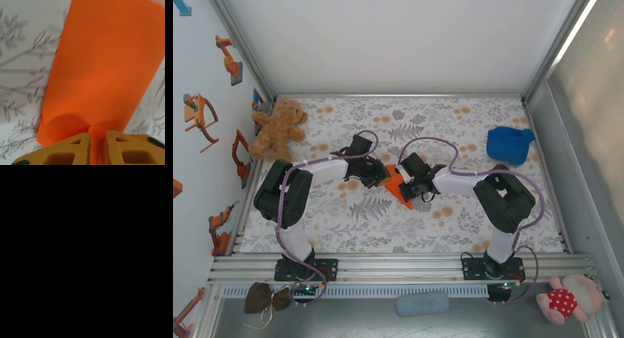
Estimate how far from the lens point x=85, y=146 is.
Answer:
7.6 cm.
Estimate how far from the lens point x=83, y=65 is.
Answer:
10.6 cm.
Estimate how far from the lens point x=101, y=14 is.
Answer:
9.5 cm.
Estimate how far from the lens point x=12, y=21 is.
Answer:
7.3 cm.
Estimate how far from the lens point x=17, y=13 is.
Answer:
7.3 cm.
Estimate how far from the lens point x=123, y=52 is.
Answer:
12.0 cm.
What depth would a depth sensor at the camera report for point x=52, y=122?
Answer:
11.6 cm.
